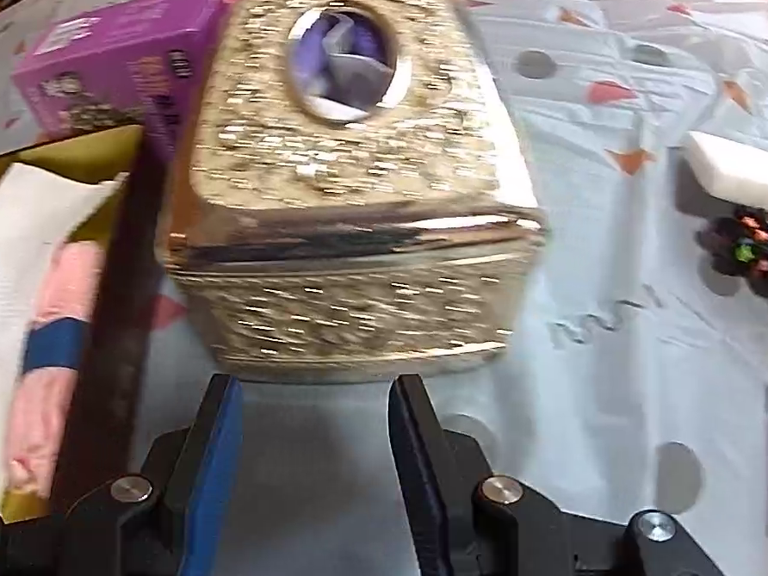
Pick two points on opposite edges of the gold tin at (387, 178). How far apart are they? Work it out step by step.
Real size ≈ 11.4 cm
Edges: (168, 190), (528, 171)
Size in pixels = √((528 - 168)² + (190 - 171)²) = 361 px
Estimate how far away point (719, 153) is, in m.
0.23
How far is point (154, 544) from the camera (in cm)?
7.2
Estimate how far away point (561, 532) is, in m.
0.07
